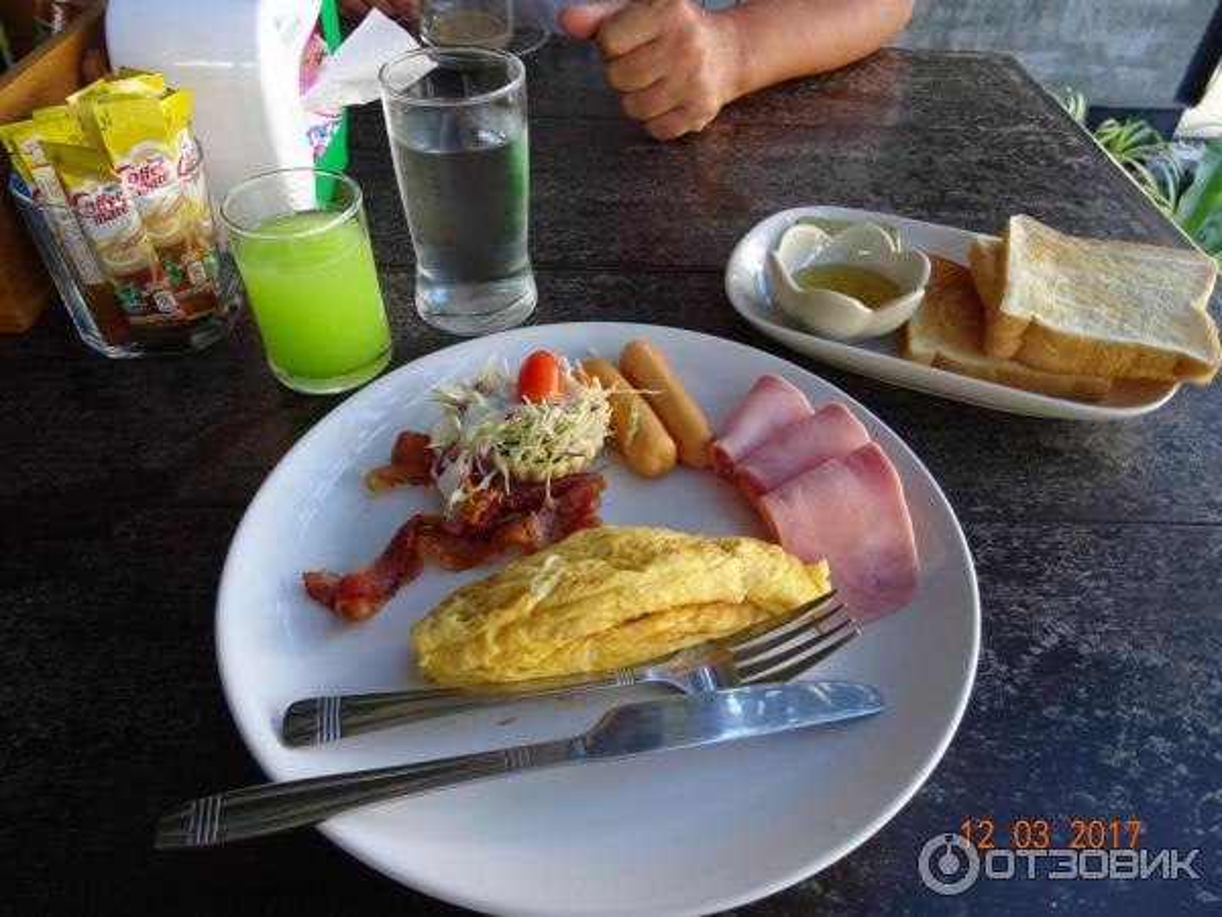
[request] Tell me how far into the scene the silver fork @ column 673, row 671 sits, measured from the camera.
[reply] 374 millimetres
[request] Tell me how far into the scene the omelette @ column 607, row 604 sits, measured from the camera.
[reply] 373 millimetres
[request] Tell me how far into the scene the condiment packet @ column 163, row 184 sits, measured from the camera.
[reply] 452 millimetres
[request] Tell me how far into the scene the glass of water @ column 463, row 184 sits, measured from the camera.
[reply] 491 millimetres
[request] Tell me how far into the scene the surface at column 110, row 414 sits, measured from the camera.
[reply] 469 millimetres
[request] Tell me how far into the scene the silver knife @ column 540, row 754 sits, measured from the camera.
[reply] 337 millimetres
